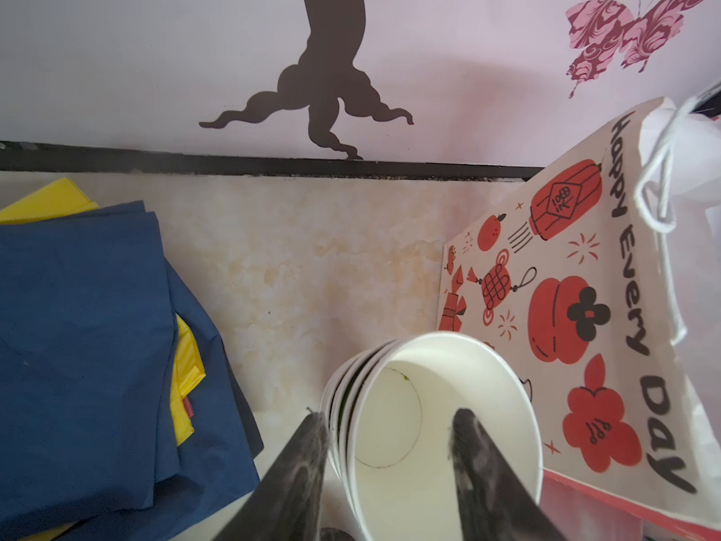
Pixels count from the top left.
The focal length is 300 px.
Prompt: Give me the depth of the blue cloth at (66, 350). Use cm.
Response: The blue cloth at (66, 350) sits about 25 centimetres away.

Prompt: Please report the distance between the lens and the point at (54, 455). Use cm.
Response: Approximately 24 centimetres.

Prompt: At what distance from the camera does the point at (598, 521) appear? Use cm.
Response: It's about 22 centimetres away.

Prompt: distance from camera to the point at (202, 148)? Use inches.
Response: I'd say 15 inches.

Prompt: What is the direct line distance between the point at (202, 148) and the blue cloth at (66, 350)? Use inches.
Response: That's roughly 9 inches.

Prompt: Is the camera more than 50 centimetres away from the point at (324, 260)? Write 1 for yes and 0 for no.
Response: 0

